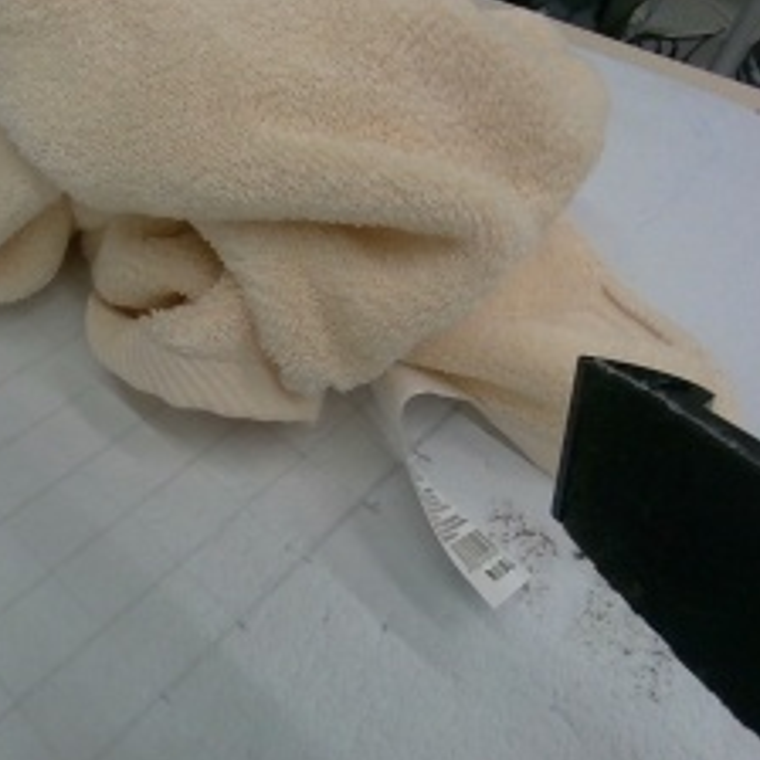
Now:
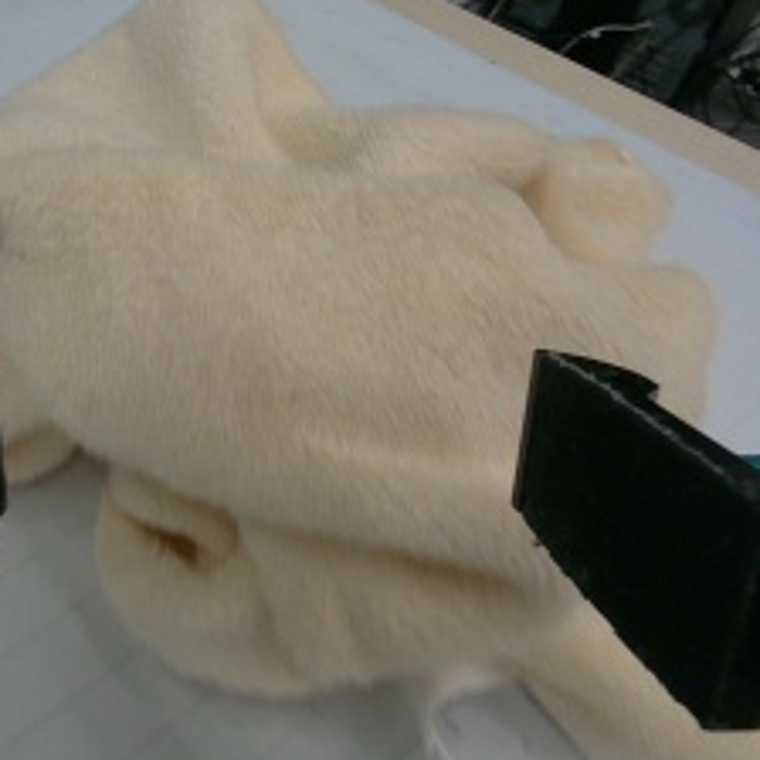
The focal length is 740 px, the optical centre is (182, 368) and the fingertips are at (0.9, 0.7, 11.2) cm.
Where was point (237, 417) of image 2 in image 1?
[211, 120]
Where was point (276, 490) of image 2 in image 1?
[250, 172]
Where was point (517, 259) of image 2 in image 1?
out of view
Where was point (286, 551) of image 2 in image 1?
[262, 248]
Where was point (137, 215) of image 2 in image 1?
out of view
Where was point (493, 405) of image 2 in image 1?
[424, 108]
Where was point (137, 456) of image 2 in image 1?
[126, 180]
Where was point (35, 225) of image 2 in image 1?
out of view
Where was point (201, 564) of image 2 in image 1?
[188, 299]
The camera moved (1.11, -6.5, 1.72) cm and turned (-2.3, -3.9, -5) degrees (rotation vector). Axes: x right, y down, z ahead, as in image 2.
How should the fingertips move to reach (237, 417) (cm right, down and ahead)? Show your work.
Match in image 1: (211, 120)
Lens distortion: small
With the camera's turn undone = (211, 120) rotated by (2.3, 3.9, 5) degrees = (286, 91)
Parallax in y = 91 - 417 = -326 px
Pixels from centre = 91 - 368 = -277 px
Depth = (focal length * move down - pixels from centre * move ahead) / parallax = (740 * (-6.5) - (-277) * 1.72) / (-326) = (-4810 - (-476.44)) / (-326) = -4333.56 / (-326) = 13.3 cm
Right of the camera = (x - centre x) * depth / focal length = (237 - 182) * 13.3 / 740 = 1.0 cm
Down from the camera = (y - centre y) * depth / focal length = (417 - 368) * 13.3 / 740 = 0.9 cm
Offset = (right, down, depth) - fingertips = (1.0, 0.9, 13.3) - (0.9, 0.7, 11.2) = (0.1, 0.2, 2.1) cm
Is that point where the fingertips would close? no
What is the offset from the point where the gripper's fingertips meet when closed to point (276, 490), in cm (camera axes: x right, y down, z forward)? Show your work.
Match in image 1: (250, 172)
Lens distortion: small
With the camera's turn undone = (250, 172) rotated by (2.3, 3.9, 5) degrees = (321, 147)
Parallax in y = 147 - 490 = -343 px
Pixels from centre = 147 - 368 = -221 px
Depth = (focal length * move down - pixels from centre * move ahead) / parallax = (740 * (-6.5) - (-221) * 1.72) / (-343) = (-4810 - (-380.12)) / (-343) = -4429.88 / (-343) = 12.9 cm
Right of the camera = (x - centre x) * depth / focal length = (276 - 182) * 12.9 / 740 = 1.6 cm
Down from the camera = (y - centre y) * depth / focal length = (490 - 368) * 12.9 / 740 = 2.1 cm
Offset = (right, down, depth) - fingertips = (1.6, 2.1, 12.9) - (0.9, 0.7, 11.2) = (0.7, 1.4, 1.7) cm
Is that point where the fingertips would close? no
